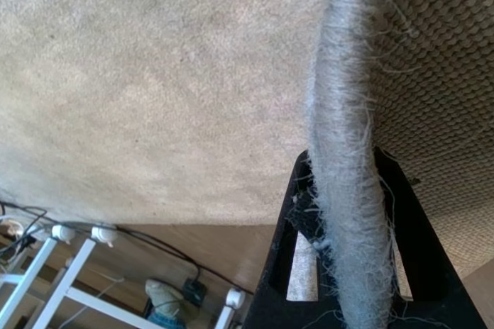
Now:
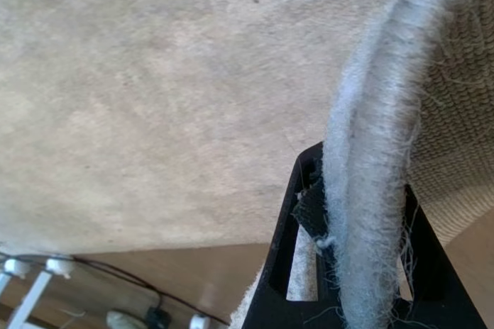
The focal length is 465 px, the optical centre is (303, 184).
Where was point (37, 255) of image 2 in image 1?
[82, 223]
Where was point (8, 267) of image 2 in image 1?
[54, 232]
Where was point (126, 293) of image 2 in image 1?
[165, 264]
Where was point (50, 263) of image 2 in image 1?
[95, 231]
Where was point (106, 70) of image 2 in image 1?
[162, 45]
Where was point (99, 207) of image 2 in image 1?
[145, 180]
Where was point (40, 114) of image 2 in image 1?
[94, 87]
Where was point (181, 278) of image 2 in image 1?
[220, 253]
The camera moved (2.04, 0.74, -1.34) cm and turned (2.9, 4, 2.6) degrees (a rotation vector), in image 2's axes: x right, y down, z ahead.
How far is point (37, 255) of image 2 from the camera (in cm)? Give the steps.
Match in image 1: (82, 223)
Lens distortion: small
Corrected for the turn = (82, 223) rotated by (-2.9, -4, -2.6) degrees = (42, 260)
Disparity in x = 42 - 37 = 5 px, too small to triangulate
Depth ~ 109.0 cm
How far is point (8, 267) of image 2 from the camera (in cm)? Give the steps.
Match in image 1: (54, 232)
Lens distortion: small
Corrected for the turn = (54, 232) rotated by (-2.9, -4, -2.6) degrees = (12, 271)
Disparity in x = 12 - 8 = 4 px, too small to triangulate
Depth ~ 116.9 cm
